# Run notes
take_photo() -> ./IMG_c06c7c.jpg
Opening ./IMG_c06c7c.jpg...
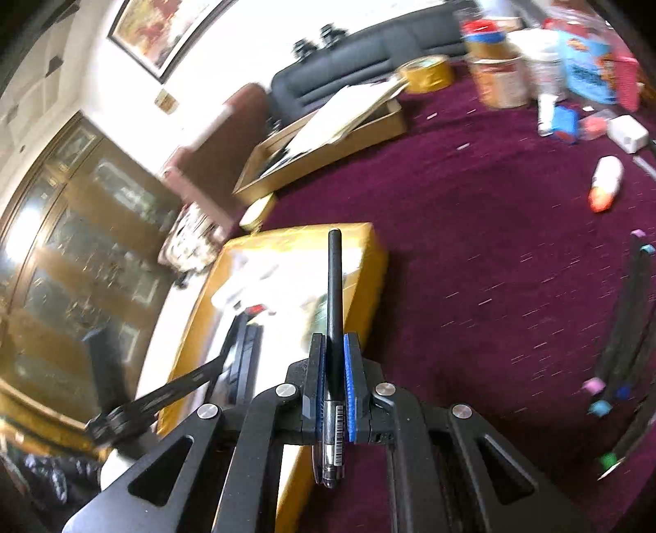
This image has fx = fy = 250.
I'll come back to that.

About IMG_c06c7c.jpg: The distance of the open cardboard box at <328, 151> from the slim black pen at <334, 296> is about 28.8 cm.
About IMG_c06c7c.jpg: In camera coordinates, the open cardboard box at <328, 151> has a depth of 34.0 cm.
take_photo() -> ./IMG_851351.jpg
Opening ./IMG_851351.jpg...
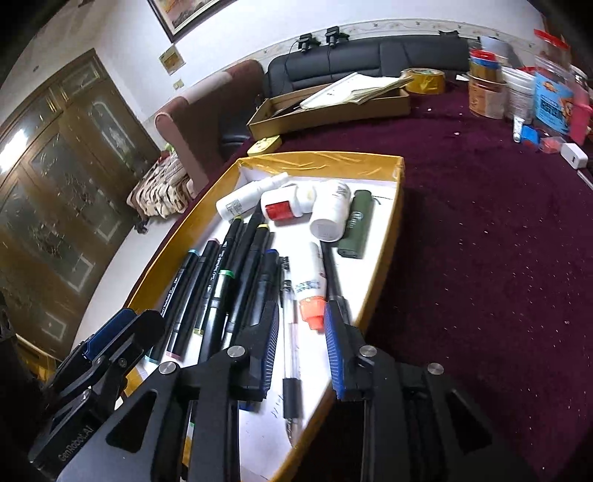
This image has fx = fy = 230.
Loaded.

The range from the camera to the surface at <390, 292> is 17.1 cm.
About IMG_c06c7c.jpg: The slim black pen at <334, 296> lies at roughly 12.8 cm from the camera.
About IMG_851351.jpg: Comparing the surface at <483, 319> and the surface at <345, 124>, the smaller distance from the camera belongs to the surface at <483, 319>.
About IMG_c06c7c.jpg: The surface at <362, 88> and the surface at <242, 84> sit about 166.8 cm from each other.
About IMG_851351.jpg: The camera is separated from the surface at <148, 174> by 205.7 cm.
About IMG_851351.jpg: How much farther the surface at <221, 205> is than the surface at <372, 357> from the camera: 19.6 cm.
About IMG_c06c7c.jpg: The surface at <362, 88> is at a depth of 39.7 cm.
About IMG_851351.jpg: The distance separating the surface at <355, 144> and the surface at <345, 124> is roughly 8.7 cm.
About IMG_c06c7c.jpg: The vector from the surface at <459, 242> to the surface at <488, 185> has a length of 8.0 cm.
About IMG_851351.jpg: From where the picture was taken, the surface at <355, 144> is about 31.0 cm away.
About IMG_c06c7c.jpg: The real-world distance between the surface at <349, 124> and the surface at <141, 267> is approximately 307.5 cm.
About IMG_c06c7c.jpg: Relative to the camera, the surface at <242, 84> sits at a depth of 142.5 cm.
